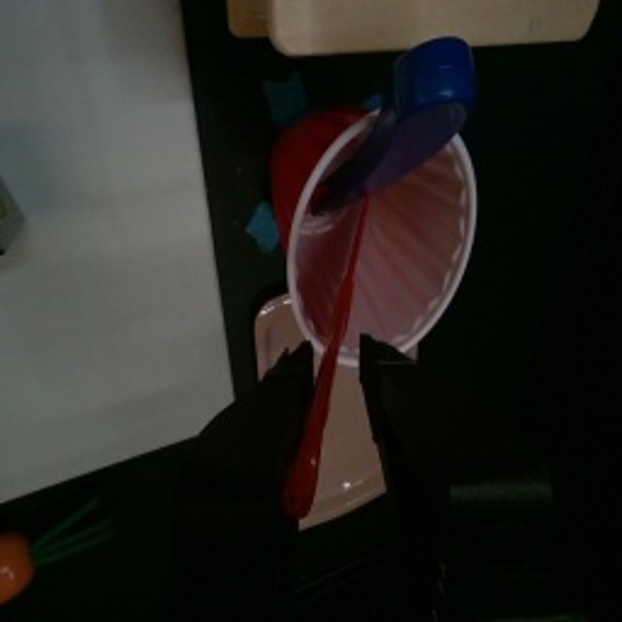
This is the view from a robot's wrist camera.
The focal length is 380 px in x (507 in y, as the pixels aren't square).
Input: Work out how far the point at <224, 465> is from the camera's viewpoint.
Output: 2.9 inches.
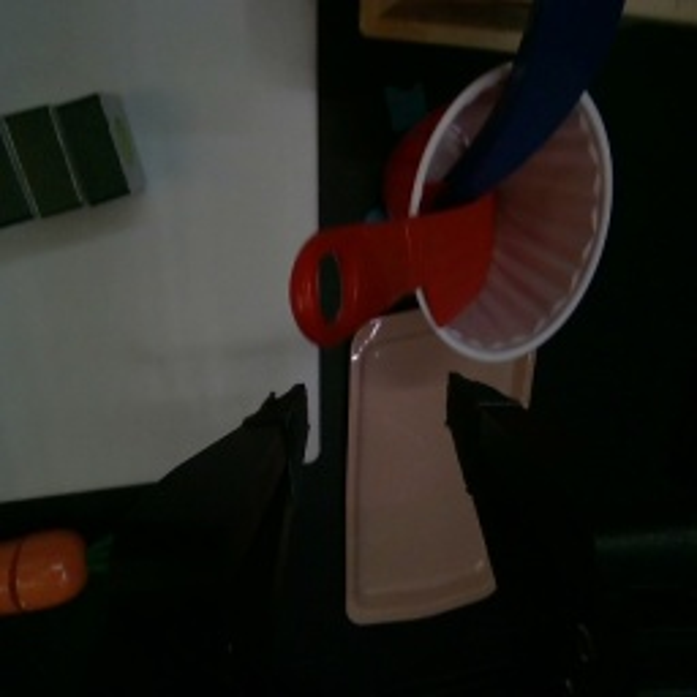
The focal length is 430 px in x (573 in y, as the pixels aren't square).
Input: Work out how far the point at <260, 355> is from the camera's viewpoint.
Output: 11.8 inches.
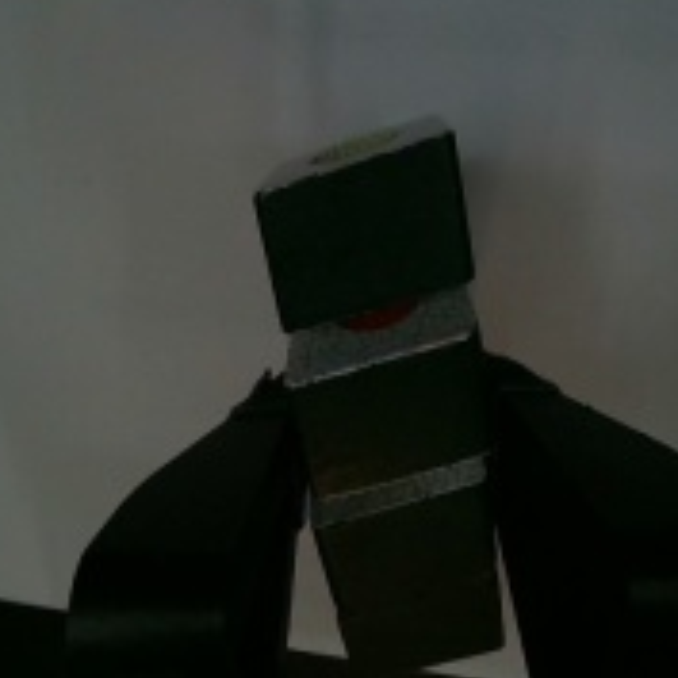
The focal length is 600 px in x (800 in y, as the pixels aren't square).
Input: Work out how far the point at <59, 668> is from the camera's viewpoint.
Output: 11.2 inches.
